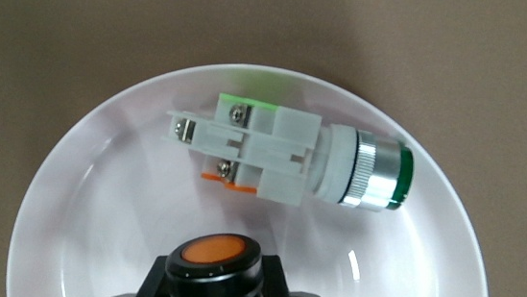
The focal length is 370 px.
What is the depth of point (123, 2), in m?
0.155
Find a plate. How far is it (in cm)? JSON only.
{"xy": [117, 195], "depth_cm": 15.7}
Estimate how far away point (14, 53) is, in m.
0.162
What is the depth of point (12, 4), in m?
0.160
